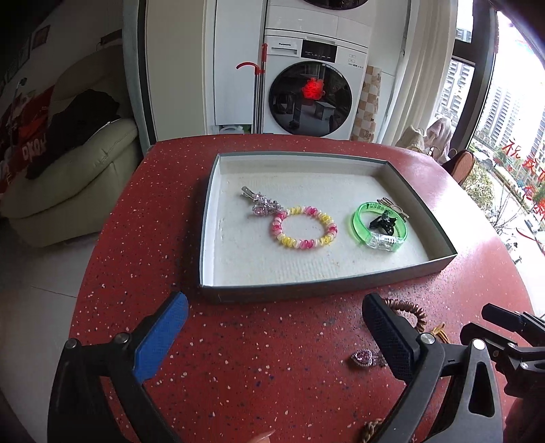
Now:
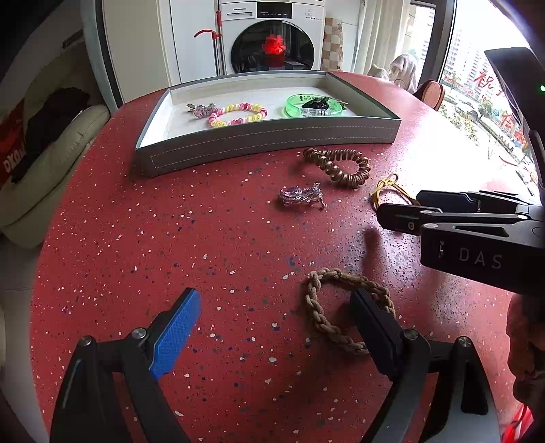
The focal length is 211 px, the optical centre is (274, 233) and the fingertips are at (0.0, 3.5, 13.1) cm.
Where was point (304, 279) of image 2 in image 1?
[361, 426]
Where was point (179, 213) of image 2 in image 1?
[255, 366]
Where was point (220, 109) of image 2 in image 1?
[285, 212]
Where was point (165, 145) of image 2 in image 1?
[237, 289]
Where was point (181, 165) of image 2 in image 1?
[250, 301]
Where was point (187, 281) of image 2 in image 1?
[270, 431]
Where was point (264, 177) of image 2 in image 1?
[337, 331]
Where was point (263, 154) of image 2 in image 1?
[335, 297]
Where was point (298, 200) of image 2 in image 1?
[369, 366]
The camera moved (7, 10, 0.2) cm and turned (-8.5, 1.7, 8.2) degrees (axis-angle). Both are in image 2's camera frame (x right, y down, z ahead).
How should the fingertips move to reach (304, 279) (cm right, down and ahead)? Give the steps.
In image 1: (361, 426)
Lens distortion: too large to triangulate
Depth ≈ 12.6 cm
Right of the camera = (x - centre x) * depth / focal length = (304 - 274) * 12.6 / 211 = 1.8 cm
Down from the camera = (y - centre y) * depth / focal length = (279 - 233) * 12.6 / 211 = 2.7 cm
From the fingertips = (right, down, depth) - fingertips = (1.8, 2.7, 12.6) - (0.0, 3.5, 13.1) = (1.8, -0.8, -0.5) cm
Between the fingers? yes
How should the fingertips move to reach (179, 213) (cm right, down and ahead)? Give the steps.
In image 1: (255, 366)
Lens distortion: too large to triangulate
Depth ≈ 15.4 cm
Right of the camera ≈ -7.6 cm
Down from the camera ≈ -1.5 cm
From the fingertips = (right, down, depth) - fingertips = (-7.6, -1.5, 15.4) - (0.0, 3.5, 13.1) = (-7.6, -5.0, 2.3) cm
Between the fingers? no
